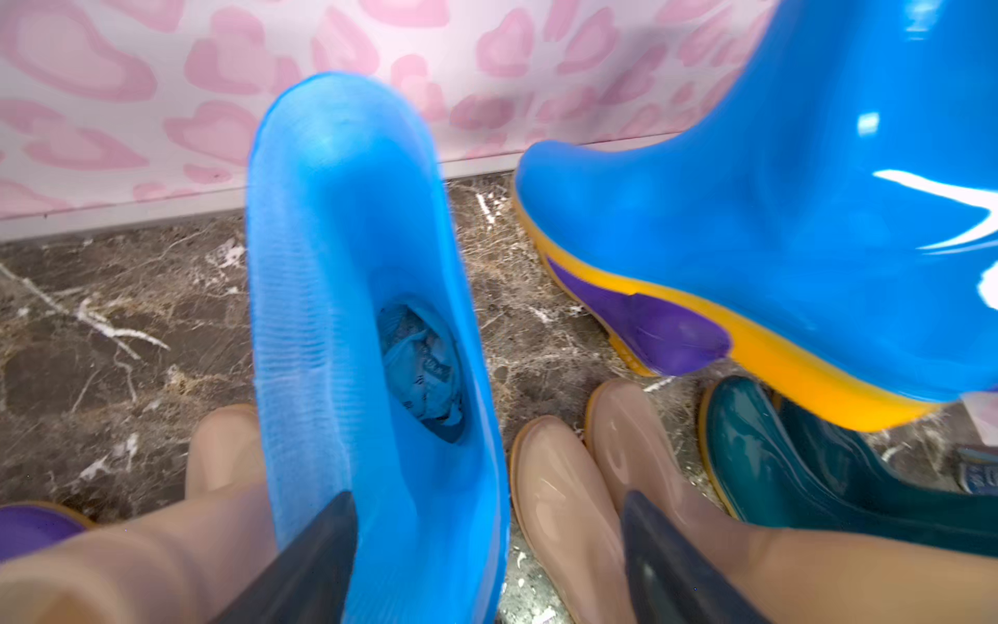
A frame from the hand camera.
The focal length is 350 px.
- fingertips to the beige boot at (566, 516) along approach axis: 0.132 meters.
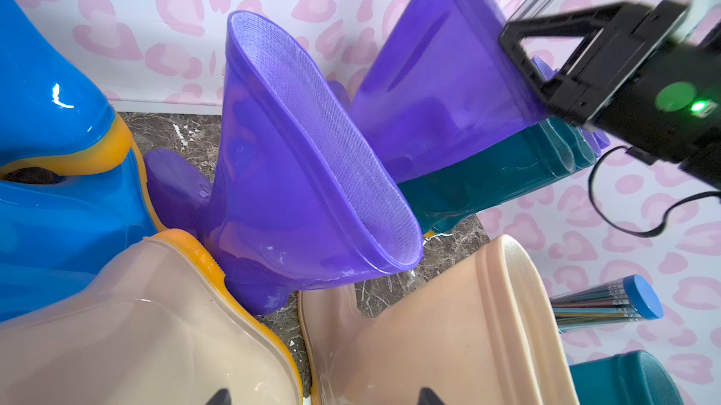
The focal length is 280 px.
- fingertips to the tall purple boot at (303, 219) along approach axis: 0.097 meters.
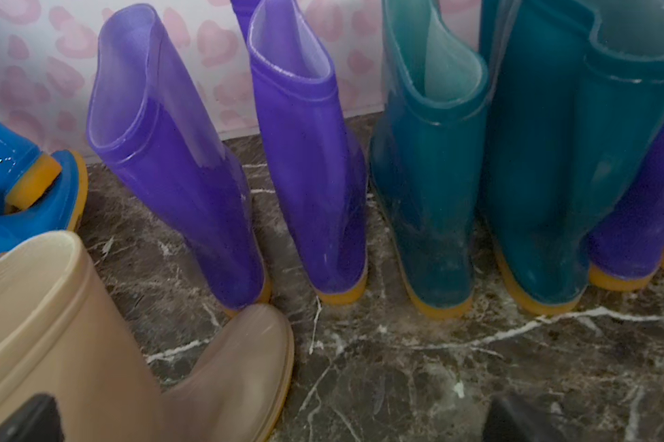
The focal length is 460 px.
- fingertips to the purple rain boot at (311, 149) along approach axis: 0.203 meters.
